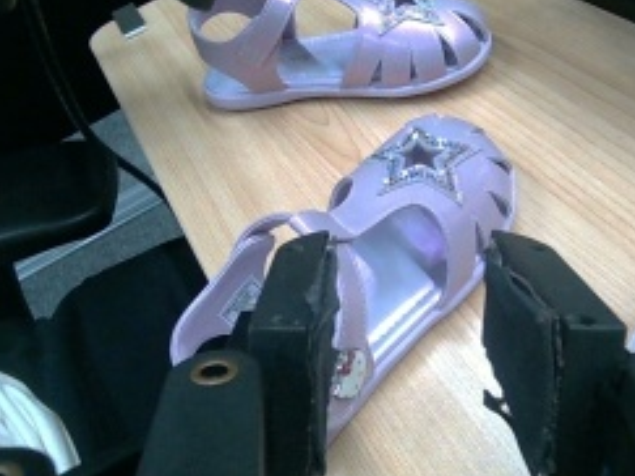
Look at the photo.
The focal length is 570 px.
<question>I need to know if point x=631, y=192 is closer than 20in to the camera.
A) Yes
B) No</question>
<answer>A</answer>
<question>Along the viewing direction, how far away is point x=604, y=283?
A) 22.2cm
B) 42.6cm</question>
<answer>A</answer>
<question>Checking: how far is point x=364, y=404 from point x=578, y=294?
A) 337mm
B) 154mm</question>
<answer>B</answer>
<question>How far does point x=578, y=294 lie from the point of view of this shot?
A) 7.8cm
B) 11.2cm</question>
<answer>A</answer>
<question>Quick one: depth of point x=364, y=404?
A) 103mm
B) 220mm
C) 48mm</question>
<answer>B</answer>
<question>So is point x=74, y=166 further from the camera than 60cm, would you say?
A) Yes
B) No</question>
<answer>B</answer>
